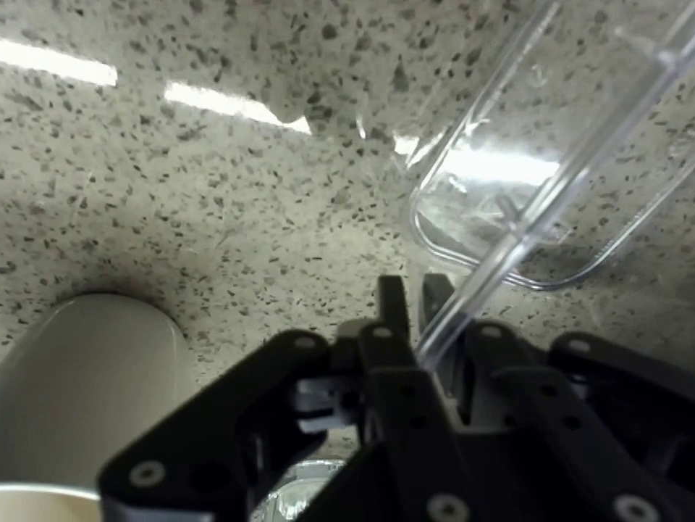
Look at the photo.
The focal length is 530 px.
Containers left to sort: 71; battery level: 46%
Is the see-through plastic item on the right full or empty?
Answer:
The see-through plastic item looks empty.
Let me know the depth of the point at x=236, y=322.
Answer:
about 240 millimetres
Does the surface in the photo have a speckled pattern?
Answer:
Yes, it's speckled.
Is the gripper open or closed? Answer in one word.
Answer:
Closed
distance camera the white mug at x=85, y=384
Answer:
about 174 millimetres
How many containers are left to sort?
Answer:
There are 71 containers left to sort.
